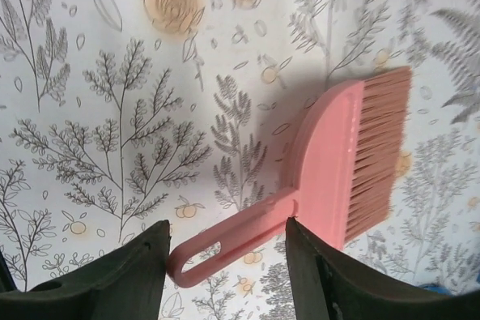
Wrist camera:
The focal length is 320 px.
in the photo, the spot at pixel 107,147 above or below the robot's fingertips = above
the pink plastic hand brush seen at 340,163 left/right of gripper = right
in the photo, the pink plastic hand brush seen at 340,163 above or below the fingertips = above
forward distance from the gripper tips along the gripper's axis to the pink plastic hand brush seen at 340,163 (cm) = 6
